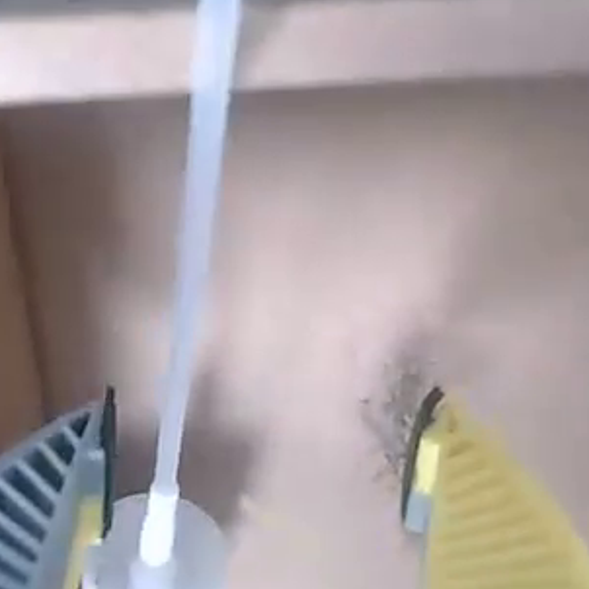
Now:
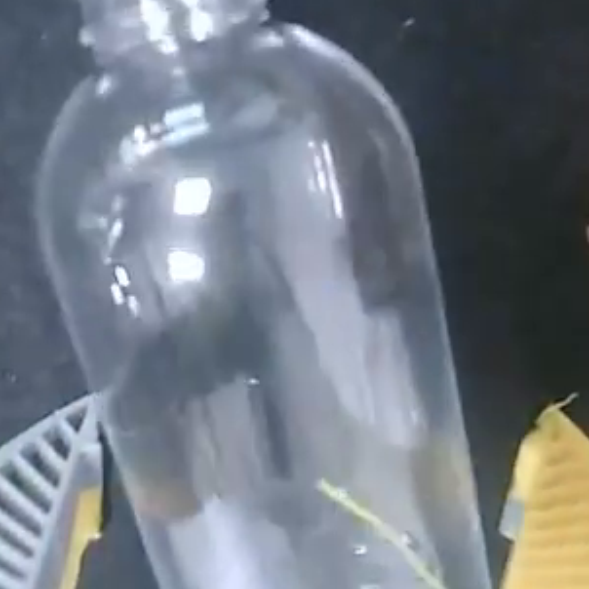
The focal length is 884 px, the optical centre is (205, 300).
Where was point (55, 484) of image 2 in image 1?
moved
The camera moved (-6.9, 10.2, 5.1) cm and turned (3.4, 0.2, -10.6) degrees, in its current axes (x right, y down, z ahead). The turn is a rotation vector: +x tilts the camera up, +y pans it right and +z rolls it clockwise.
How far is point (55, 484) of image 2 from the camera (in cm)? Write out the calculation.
Match in image 1: it moved, so can't triangulate
Depth by eye ~ 13.6 cm
